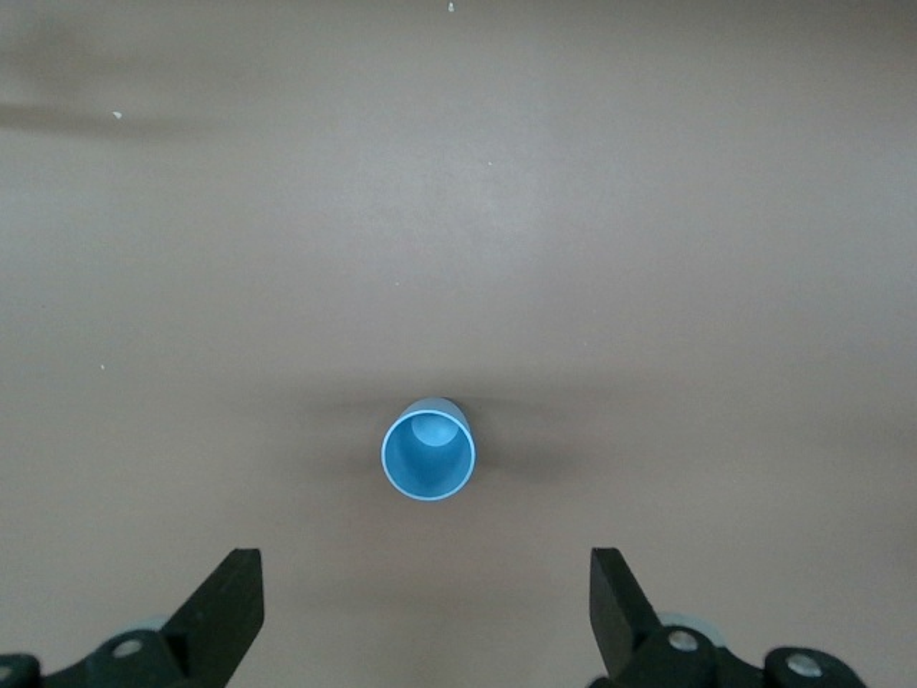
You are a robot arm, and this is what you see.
Depth reading at the blue cup (cm)? Answer: 56.2
Left or right: where is the blue cup relative to the jaws? Answer: left
